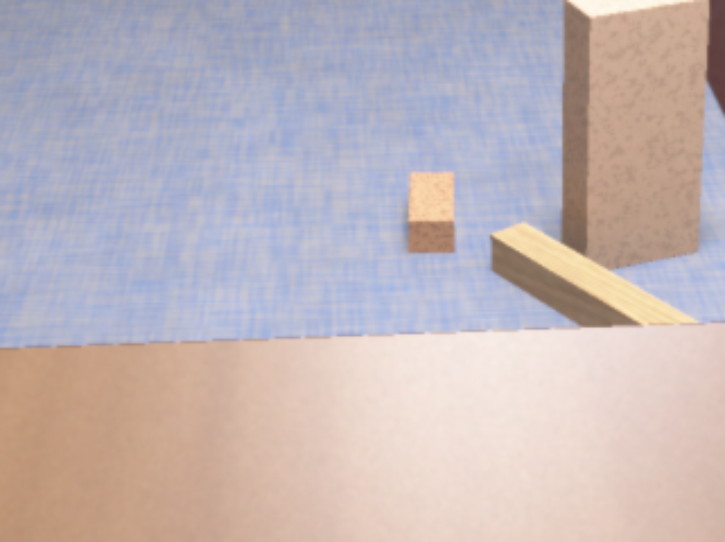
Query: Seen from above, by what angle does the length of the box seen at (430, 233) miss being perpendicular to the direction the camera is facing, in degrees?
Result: Approximately 88°
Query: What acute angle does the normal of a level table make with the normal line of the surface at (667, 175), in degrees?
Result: Approximately 90°
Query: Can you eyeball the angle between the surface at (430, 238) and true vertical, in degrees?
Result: Approximately 0°
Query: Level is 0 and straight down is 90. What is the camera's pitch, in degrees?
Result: Approximately 29°
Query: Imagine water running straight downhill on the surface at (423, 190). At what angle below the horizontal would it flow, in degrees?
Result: Approximately 1°
